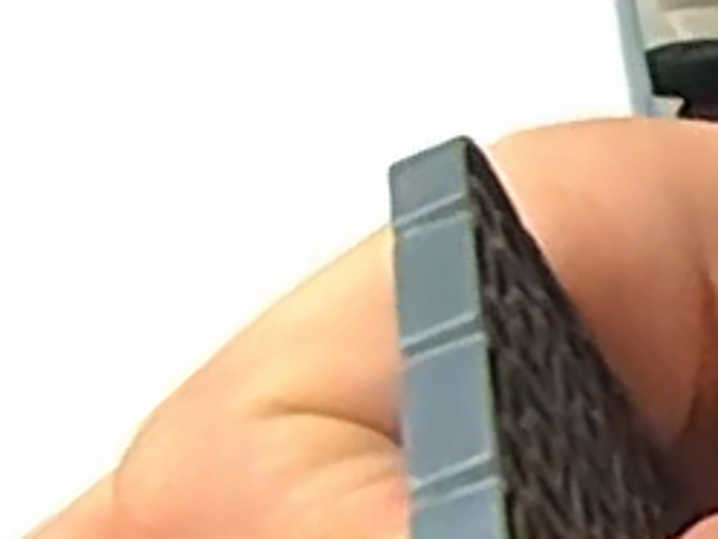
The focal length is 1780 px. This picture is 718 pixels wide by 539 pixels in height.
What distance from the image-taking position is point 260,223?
1.618 ft

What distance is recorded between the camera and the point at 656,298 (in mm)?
149

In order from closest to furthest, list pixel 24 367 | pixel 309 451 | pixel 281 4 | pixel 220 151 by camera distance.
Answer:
pixel 309 451, pixel 281 4, pixel 220 151, pixel 24 367

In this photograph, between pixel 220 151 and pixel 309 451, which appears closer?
pixel 309 451

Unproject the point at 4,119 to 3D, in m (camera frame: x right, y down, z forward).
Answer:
(-0.089, -0.038, 0.455)

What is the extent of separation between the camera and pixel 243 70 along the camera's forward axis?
44.1 cm

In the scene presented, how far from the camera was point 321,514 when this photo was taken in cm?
12.8

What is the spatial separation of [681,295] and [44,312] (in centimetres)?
38.4

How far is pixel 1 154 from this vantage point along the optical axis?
0.468 m

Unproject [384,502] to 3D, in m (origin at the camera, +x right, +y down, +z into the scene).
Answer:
(0.002, 0.017, 0.129)

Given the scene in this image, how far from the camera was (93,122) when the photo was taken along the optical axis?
1.506 feet

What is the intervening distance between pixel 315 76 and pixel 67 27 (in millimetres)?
61

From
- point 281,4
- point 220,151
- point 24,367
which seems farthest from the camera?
point 24,367

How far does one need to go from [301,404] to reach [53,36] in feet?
1.008

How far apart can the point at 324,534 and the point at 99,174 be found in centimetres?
35.8

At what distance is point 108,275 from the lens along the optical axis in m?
0.511

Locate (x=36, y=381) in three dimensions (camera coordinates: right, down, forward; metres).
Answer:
(-0.095, 0.033, 0.534)

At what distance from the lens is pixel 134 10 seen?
1.370 feet

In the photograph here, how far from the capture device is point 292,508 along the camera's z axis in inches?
5.07

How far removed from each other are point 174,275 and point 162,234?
0.055 ft

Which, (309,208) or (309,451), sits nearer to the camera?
(309,451)

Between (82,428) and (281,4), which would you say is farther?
(82,428)

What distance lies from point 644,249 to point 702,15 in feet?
4.592
